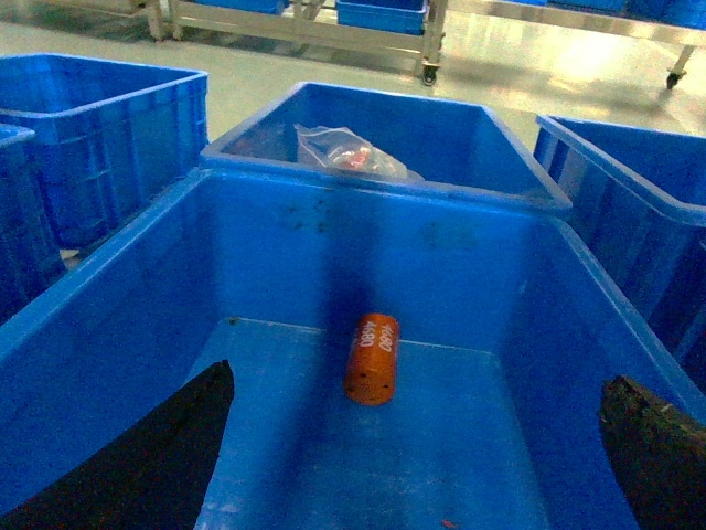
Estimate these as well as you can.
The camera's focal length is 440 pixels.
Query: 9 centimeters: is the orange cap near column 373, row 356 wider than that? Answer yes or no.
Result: No
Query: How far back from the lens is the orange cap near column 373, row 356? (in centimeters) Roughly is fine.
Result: 40
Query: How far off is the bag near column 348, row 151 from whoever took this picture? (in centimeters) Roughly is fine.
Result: 63
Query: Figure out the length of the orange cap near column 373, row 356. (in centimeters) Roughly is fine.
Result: 9
